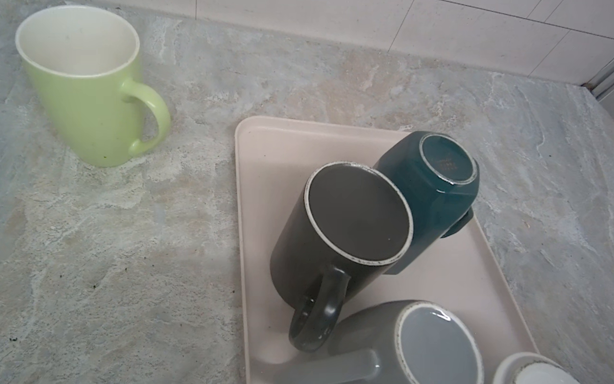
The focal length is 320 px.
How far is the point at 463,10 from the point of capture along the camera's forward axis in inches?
22.61

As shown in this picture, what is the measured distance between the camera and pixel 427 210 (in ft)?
0.808

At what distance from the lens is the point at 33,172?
0.260 meters

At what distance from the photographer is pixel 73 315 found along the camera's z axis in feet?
0.692

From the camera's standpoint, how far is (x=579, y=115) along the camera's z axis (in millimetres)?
623

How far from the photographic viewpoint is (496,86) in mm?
597

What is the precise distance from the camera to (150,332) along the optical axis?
222 mm

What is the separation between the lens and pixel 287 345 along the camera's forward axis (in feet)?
0.811

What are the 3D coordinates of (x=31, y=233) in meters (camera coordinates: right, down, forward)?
(-0.222, 0.031, 0.232)

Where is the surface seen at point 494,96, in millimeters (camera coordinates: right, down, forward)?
(299, -142, 578)

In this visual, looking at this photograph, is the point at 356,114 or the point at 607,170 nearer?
the point at 356,114

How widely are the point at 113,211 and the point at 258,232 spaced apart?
5.08 inches

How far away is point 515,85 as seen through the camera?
620 mm

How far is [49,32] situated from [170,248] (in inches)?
7.21

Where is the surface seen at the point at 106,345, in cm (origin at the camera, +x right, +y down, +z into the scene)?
(-14.4, 10.3, 20.8)

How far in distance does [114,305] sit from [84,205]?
3.60 inches

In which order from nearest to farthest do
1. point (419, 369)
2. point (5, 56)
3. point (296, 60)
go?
point (419, 369) < point (5, 56) < point (296, 60)

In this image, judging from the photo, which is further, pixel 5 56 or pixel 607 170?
pixel 607 170

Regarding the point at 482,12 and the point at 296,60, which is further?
the point at 482,12

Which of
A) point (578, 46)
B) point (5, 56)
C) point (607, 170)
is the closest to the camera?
point (5, 56)

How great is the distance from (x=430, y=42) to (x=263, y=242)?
19.19 inches

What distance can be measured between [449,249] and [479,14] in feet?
1.369

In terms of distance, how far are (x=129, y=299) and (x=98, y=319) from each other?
0.024 m
